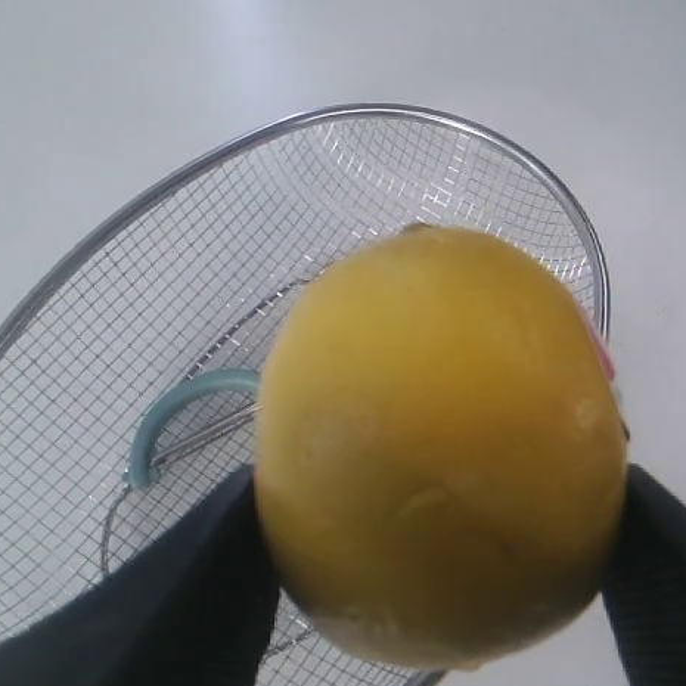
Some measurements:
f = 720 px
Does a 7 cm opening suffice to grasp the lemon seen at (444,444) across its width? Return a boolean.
True
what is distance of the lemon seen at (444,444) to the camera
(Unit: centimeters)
9.0 cm.
